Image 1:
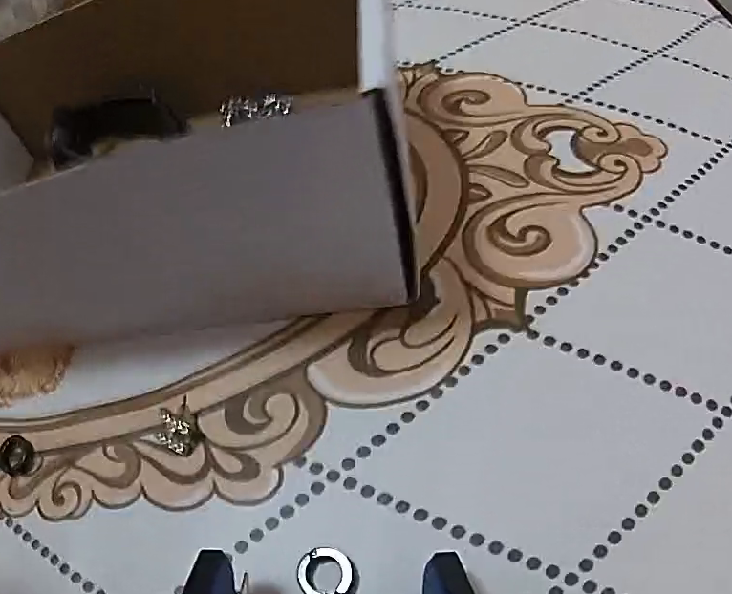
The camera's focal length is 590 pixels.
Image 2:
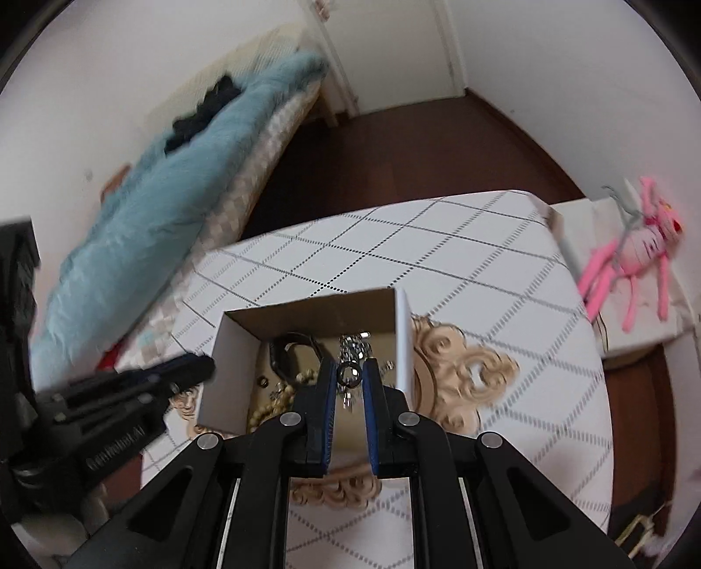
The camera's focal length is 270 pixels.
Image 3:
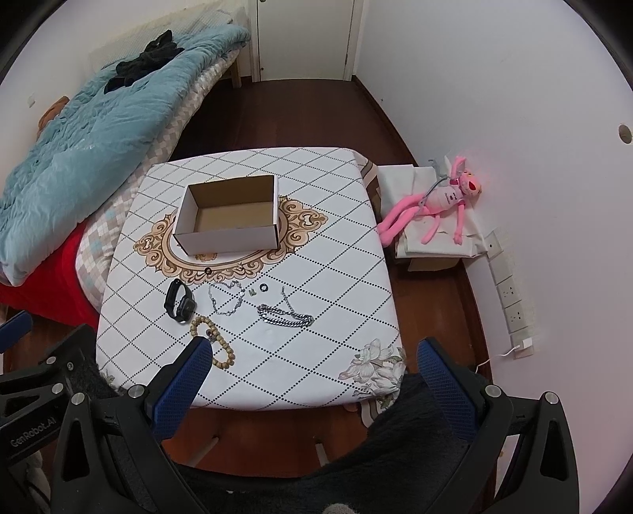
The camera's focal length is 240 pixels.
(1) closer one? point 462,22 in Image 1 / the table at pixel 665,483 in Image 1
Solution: the table at pixel 665,483 in Image 1
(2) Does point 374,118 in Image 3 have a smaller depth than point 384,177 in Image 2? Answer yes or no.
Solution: no
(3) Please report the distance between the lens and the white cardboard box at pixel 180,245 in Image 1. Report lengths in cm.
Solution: 14.1 centimeters
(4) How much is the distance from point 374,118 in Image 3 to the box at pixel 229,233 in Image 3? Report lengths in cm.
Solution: 159.7 centimeters
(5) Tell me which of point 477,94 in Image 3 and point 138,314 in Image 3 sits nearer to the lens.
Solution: point 138,314 in Image 3
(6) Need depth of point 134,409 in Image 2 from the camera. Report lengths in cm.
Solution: 7.1 centimeters
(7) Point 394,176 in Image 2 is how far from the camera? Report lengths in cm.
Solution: 113.6 centimeters
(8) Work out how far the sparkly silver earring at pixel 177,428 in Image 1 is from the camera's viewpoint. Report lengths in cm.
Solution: 15.1 centimeters
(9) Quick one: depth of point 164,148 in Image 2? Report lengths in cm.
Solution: 102.6 centimeters
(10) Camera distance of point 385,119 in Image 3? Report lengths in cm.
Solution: 137.4 centimeters
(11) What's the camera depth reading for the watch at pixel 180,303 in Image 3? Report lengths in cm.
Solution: 34.0 centimeters
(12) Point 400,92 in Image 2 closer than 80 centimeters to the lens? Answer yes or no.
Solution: no
